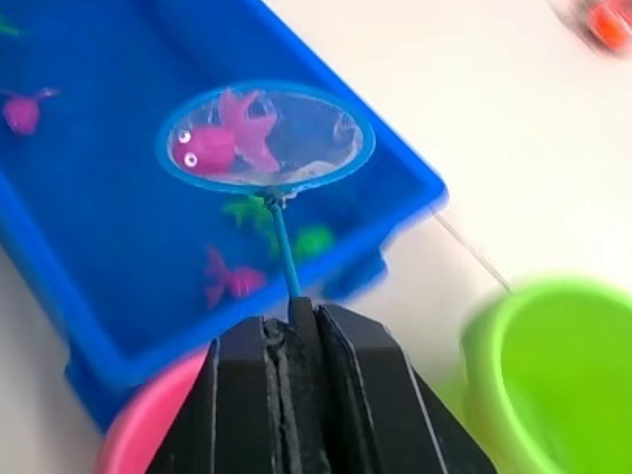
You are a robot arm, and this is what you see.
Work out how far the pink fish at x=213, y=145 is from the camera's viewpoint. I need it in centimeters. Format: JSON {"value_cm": 21.6}
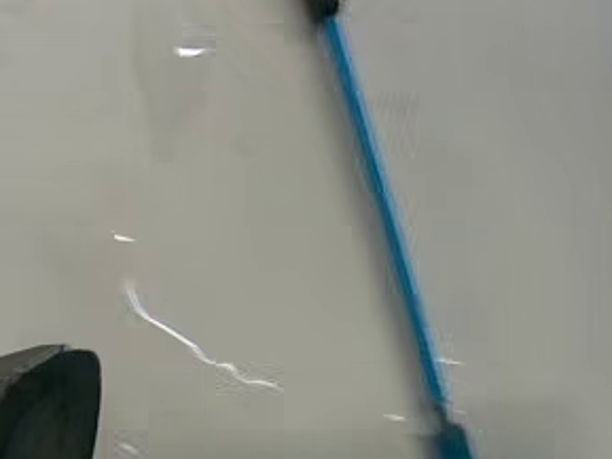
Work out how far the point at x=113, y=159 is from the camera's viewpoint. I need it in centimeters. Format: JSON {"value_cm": 12.4}
